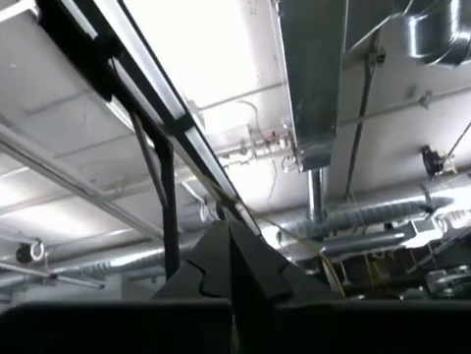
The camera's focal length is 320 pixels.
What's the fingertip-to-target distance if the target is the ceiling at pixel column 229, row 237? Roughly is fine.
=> It's 2 cm.
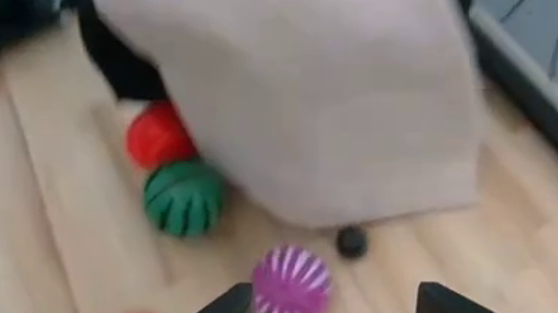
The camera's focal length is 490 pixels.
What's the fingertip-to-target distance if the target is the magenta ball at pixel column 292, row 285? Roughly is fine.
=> It's 22 cm.
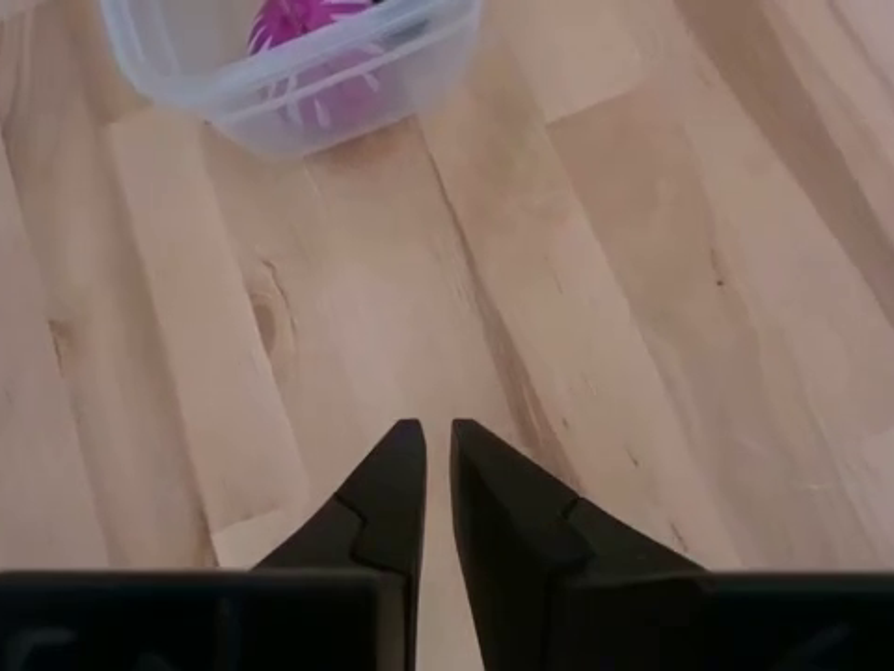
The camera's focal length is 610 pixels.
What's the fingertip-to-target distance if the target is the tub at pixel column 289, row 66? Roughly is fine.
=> It's 12 cm.
